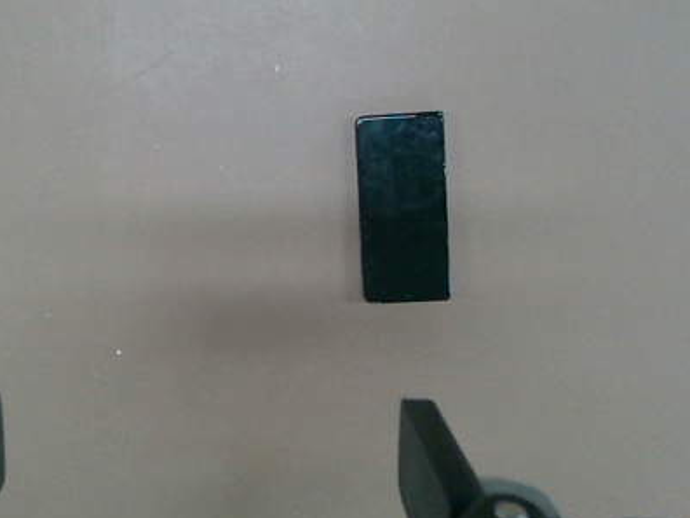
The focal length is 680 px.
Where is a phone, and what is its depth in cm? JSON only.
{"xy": [399, 147], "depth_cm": 55.3}
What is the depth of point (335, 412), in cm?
58.1
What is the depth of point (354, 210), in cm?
56.4
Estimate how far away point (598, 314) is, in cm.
56.6
